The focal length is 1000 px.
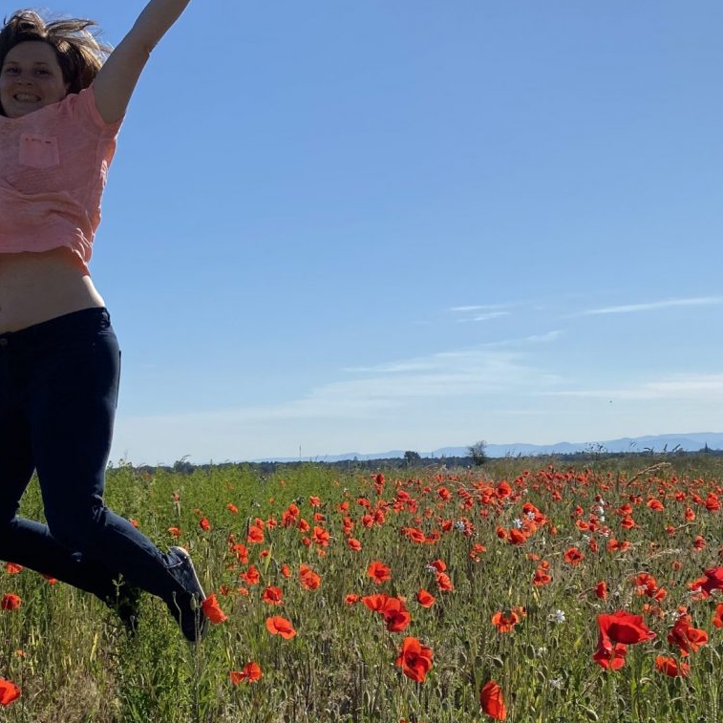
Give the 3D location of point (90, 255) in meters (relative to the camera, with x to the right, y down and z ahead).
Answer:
(-0.83, -0.32, 3.04)

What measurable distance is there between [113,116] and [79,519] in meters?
1.20

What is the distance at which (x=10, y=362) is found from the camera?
9.70ft

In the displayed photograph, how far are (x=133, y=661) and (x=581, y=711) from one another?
49.9 inches

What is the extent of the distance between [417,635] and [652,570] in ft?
4.59

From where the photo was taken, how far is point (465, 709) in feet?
8.89

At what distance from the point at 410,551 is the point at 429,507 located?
1916mm

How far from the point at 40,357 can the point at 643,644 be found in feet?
6.45

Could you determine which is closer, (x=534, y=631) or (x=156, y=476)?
(x=534, y=631)

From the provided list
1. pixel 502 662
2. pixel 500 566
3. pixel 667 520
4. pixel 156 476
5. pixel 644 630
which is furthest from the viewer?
pixel 156 476

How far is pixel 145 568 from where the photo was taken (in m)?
2.93

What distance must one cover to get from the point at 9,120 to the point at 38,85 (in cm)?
16

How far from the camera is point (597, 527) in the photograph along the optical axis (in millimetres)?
4989

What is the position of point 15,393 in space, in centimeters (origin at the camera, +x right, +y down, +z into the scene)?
(-104, 10, 297)

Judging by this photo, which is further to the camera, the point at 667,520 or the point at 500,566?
the point at 667,520

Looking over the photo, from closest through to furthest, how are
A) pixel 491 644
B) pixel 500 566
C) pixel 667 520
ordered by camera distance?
pixel 491 644, pixel 500 566, pixel 667 520

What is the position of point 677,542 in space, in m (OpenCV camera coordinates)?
(1.87, 1.08, 5.93)

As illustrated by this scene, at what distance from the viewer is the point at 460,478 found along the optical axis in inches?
514

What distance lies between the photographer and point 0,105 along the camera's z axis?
330 cm

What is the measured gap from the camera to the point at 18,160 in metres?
2.98

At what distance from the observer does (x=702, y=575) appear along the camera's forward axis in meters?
3.57

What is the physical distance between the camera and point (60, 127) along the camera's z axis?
3.02m

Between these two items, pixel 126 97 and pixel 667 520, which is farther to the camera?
pixel 667 520
